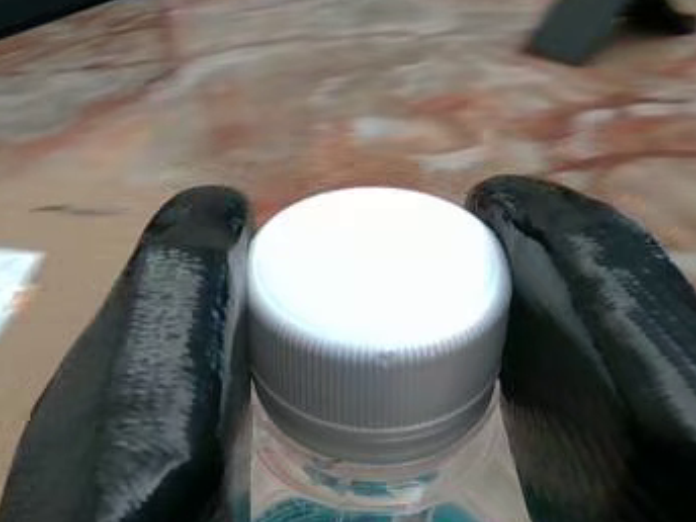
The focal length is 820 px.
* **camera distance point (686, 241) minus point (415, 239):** 29.4 cm.
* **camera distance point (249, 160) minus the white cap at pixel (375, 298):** 43.1 cm.
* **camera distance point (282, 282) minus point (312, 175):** -39.9 cm.
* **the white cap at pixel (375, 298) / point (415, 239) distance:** 1.0 cm.
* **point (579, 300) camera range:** 7.0 cm.
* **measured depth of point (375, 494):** 8.7 cm.
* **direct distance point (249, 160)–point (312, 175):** 5.2 cm.
